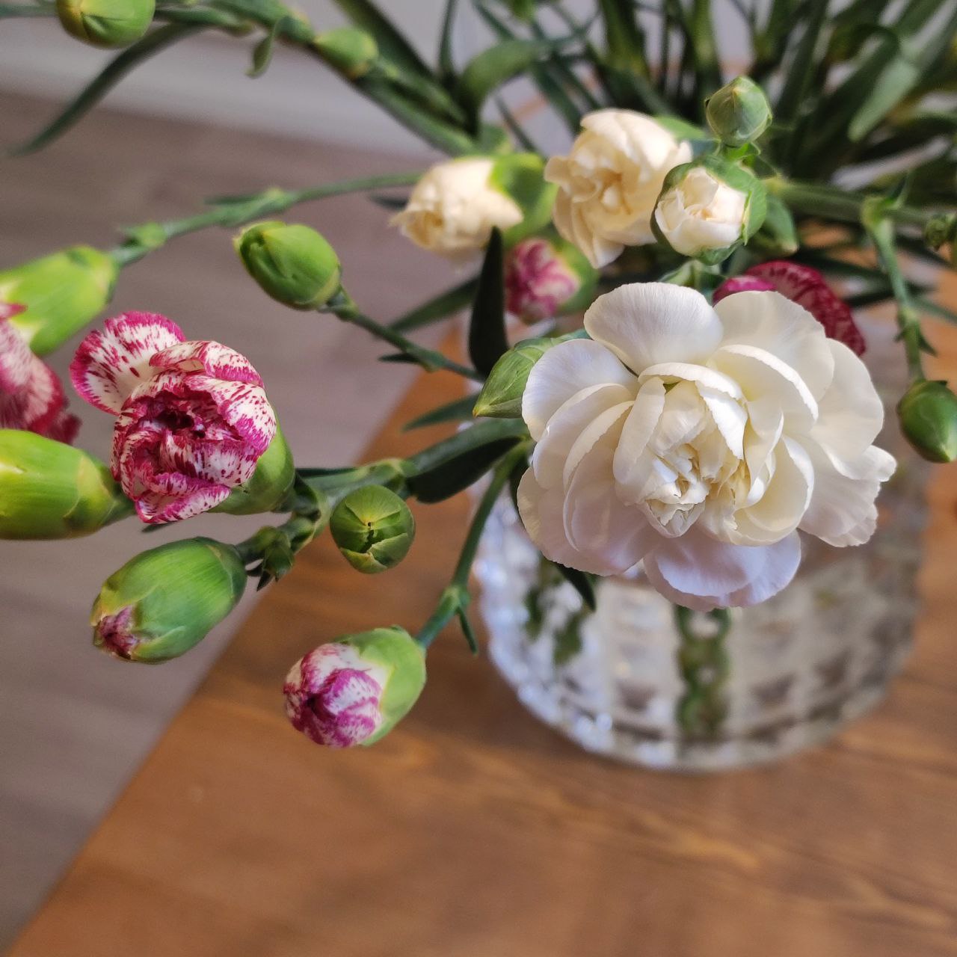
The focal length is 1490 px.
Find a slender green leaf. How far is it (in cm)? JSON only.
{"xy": [109, 81], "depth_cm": 27.8}
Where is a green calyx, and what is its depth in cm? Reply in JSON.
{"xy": [167, 599], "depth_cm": 20.9}
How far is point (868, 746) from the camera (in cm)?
34.3
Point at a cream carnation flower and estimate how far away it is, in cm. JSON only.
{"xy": [700, 443], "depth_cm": 20.2}
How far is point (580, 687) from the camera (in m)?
0.35
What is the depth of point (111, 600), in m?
0.21
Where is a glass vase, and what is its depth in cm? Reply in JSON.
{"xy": [713, 658], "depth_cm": 32.1}
